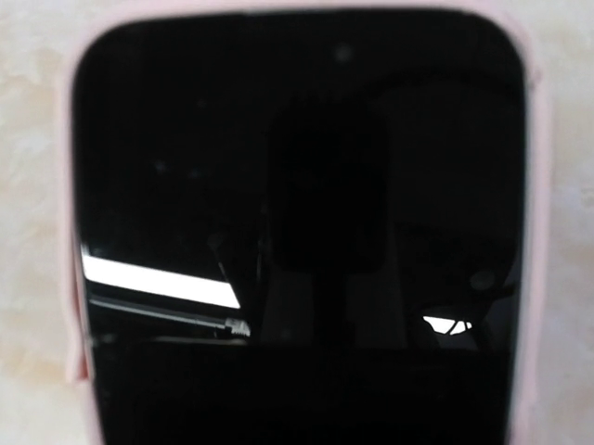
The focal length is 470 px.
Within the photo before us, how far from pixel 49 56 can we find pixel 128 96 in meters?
0.057

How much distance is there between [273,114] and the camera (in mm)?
179

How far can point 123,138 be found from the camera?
183 millimetres

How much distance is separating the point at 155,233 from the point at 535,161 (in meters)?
0.144

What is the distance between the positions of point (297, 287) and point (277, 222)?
0.079 feet

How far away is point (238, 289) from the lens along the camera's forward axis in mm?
159

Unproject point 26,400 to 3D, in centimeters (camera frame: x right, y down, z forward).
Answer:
(-9.7, 6.5, 15.3)

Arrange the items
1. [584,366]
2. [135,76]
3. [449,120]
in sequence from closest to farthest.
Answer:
[584,366], [449,120], [135,76]

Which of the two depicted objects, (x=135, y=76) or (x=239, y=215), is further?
(x=135, y=76)

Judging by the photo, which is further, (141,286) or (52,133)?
(52,133)

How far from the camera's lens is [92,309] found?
0.530 ft

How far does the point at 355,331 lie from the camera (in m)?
0.151

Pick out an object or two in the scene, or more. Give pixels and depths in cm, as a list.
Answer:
- pink case (69, 232): 17.3 cm

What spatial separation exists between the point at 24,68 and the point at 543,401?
0.258 metres

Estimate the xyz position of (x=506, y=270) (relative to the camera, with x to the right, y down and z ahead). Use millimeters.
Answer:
(74, 16, 155)

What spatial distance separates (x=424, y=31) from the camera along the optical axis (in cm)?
18.0

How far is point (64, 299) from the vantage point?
16.4 cm

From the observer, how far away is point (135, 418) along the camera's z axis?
148 mm
